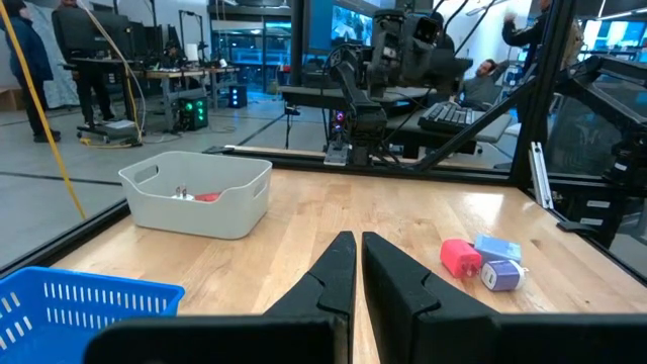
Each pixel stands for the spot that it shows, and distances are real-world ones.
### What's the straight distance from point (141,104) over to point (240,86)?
Estimated: 4.2 feet.

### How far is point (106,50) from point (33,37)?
Straight line: 2.5 feet.

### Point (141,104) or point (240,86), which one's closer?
I'd say point (141,104).

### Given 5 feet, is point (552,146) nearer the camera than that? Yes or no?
no

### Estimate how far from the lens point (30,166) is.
It's 9.0 feet away.

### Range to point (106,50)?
Looks like 10.6 feet.

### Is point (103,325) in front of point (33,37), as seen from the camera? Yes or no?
yes

